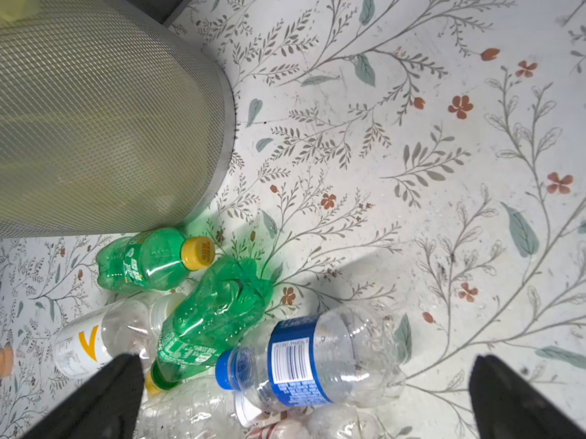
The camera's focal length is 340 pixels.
Q: Is it correct to say that the blue-capped bottle seen at [312, 360] sits farther from the camera than the green bottle seen at [149, 260]?
A: no
Q: To approach the green bottle seen at [149, 260] from its side facing away from the gripper, should you come in from the left or right, in the camera's view?
A: left
Q: Suppose the green bottle seen at [149, 260] gets towed away from the blue-capped bottle seen at [312, 360]. Which side of the green bottle seen at [149, 260] is at the back, left or right?
A: right
Q: If the blue-capped bottle seen at [312, 360] were picked up and set down right beside the green bottle seen at [149, 260], would it have moved mostly toward the camera or away from the camera?
A: away from the camera
